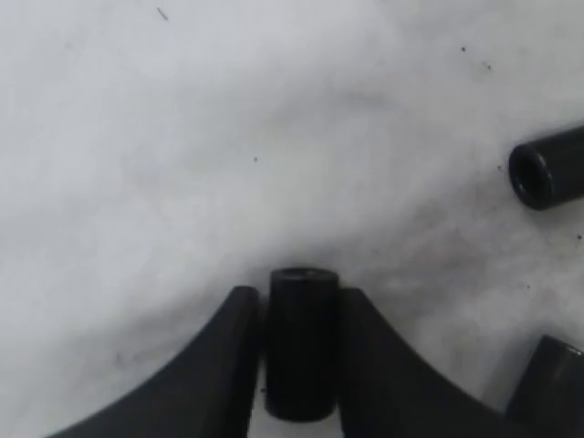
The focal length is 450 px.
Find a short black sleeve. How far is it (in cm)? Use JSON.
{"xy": [301, 357], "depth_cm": 10.2}
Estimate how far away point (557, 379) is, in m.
0.11
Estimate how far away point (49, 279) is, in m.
0.12
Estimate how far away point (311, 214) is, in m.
0.12
